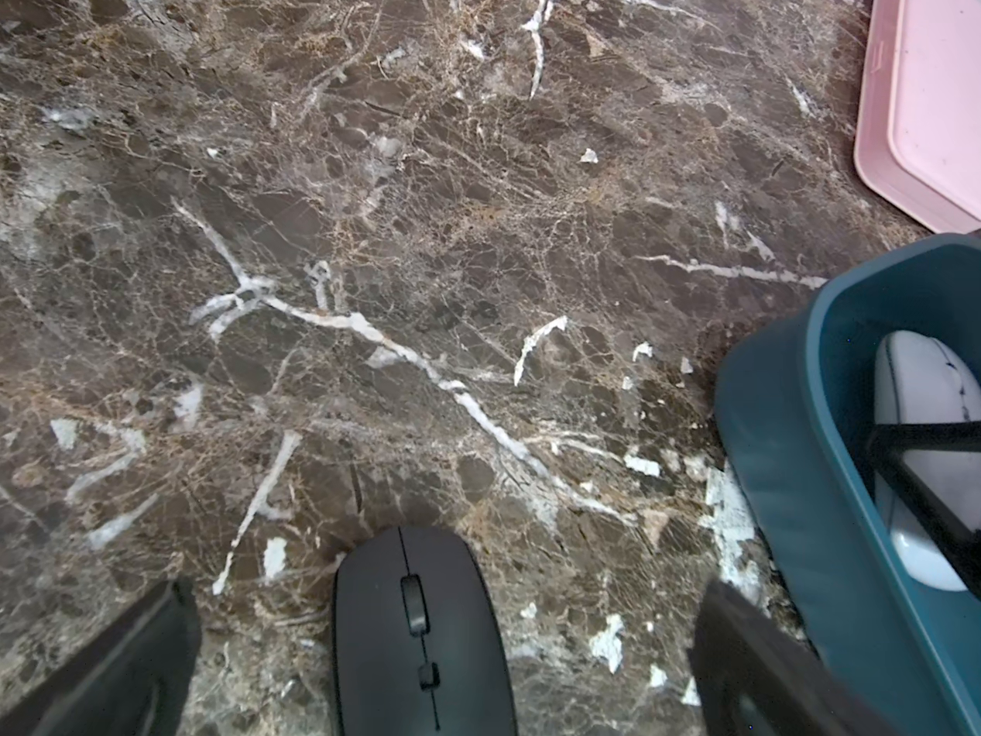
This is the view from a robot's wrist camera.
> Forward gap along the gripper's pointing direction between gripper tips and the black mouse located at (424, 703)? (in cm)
3 cm
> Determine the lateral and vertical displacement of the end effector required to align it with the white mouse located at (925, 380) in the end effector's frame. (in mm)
Right by 227 mm / down by 48 mm
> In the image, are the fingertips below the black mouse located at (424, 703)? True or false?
False
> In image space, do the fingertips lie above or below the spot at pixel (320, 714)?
Above
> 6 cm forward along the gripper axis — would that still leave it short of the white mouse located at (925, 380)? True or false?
True
